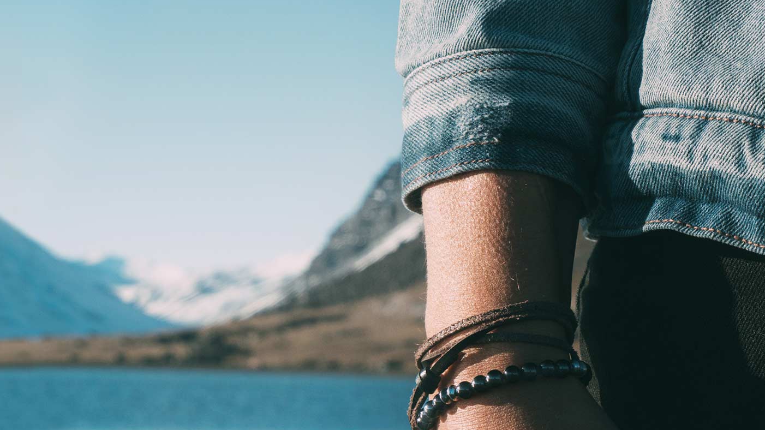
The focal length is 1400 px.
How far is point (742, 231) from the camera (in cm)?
57.7
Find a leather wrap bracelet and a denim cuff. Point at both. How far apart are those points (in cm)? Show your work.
Leather wrap bracelet: at (462, 390), depth ≈ 56.3 cm
Denim cuff: at (501, 118), depth ≈ 59.2 cm
Gap in the image plane ≈ 11.4 cm
Depth gap = 59.2 - 56.3 = 2.9 cm
Distance = sqrt(gap in the image plane^2 + depth gap^2) = sqrt(11.4^2 + 2.9^2) = 11.8 cm
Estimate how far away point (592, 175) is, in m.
0.637
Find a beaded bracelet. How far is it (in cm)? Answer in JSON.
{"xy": [480, 388], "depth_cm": 55.9}
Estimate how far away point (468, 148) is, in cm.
59.0
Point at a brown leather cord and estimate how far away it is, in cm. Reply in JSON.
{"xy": [480, 335], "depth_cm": 56.9}
